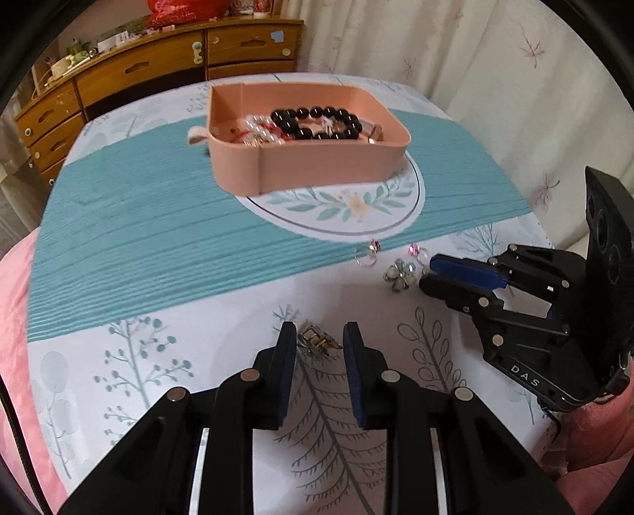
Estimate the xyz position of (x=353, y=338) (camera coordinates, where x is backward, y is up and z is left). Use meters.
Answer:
(-0.104, -0.031, -0.017)

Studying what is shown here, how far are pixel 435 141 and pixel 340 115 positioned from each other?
168 millimetres

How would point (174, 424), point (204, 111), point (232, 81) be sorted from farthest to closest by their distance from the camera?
point (232, 81), point (204, 111), point (174, 424)

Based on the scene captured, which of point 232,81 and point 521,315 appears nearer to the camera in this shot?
point 521,315

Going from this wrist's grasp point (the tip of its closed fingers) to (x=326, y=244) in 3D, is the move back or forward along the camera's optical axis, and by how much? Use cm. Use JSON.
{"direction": "forward", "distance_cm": 4.1}

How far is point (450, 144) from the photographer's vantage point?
0.967ft

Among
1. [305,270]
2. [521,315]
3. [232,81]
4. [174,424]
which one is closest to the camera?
[174,424]

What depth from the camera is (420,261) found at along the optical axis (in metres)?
0.180

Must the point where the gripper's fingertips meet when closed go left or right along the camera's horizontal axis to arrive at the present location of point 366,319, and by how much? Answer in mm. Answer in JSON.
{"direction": "right", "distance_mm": 33}

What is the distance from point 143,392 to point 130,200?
0.155 m

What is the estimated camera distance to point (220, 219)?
0.166 m

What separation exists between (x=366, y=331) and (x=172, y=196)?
0.587 ft

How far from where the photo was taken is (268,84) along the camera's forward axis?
197 millimetres

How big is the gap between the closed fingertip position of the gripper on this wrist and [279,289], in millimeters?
37

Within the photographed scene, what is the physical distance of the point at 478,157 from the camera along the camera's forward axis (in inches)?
11.95

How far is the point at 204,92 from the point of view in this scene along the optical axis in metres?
0.258

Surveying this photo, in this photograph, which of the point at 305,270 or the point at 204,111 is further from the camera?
the point at 204,111

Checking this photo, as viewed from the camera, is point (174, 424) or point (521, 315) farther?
point (521, 315)

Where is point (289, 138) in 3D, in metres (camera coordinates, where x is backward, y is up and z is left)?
(-0.182, 0.109, 0.022)

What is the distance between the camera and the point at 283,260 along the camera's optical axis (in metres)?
0.160

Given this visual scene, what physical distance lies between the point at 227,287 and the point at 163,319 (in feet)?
0.157

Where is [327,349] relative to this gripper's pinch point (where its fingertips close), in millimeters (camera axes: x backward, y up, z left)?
(-7, -12, -7)

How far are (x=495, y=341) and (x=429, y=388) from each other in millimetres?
58

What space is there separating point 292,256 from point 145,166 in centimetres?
17.6

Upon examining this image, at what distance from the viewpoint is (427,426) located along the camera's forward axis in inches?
2.08

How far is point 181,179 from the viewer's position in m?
0.178

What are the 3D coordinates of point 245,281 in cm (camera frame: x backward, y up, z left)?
(-14.9, -0.8, 4.4)
